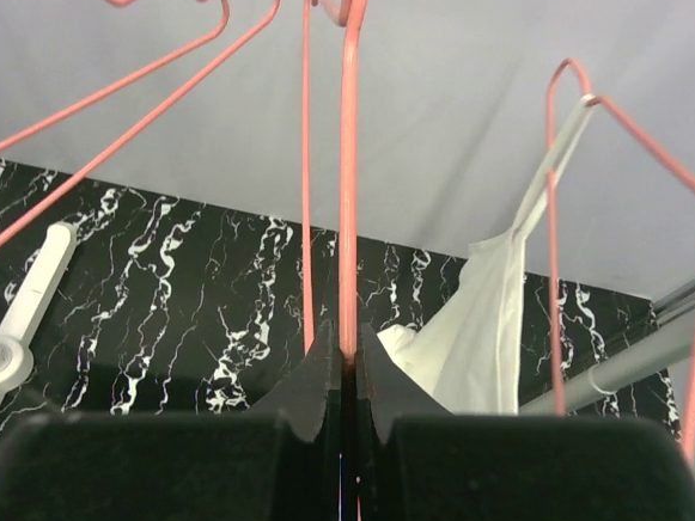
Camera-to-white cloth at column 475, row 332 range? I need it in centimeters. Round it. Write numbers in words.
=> thirty-nine centimetres
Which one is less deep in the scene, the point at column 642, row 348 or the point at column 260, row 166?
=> the point at column 642, row 348
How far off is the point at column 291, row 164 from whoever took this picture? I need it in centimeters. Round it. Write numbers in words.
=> fifty-nine centimetres
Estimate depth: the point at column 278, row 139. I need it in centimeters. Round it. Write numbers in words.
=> fifty-six centimetres
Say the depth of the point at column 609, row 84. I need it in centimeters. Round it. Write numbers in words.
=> forty-four centimetres
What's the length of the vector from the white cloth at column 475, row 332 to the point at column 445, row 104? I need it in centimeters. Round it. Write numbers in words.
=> twenty-four centimetres
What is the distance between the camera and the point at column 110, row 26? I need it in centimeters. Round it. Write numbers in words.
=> forty-six centimetres
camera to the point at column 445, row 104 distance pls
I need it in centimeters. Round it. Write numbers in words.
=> forty-eight centimetres
